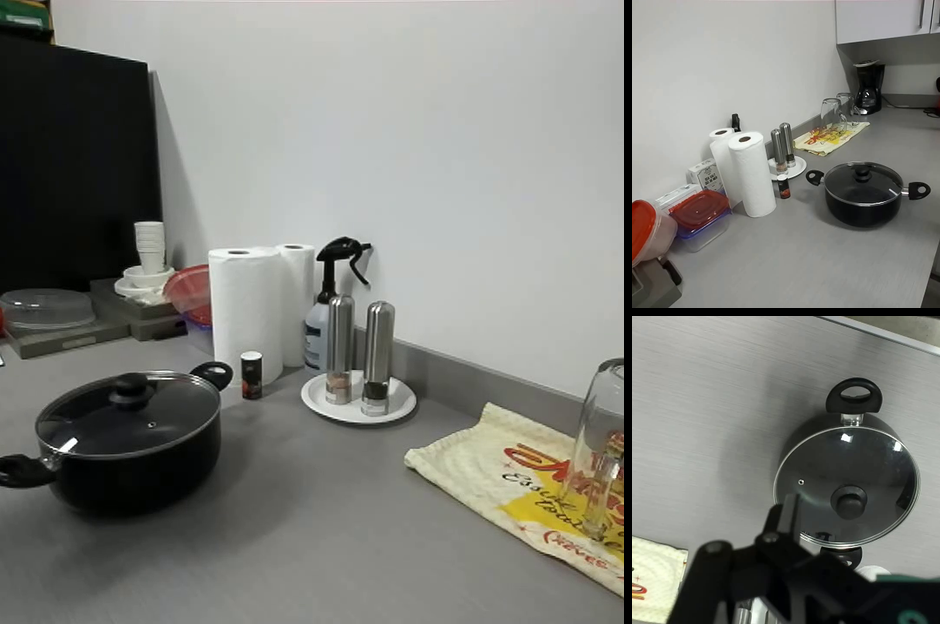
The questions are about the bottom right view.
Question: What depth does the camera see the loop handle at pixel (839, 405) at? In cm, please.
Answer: 46.3 cm

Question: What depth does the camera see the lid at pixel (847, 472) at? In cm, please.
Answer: 51.1 cm

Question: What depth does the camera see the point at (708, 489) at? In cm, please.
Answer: 68.5 cm

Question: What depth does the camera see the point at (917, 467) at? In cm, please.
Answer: 48.6 cm

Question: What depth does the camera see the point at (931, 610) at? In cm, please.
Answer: 8.1 cm

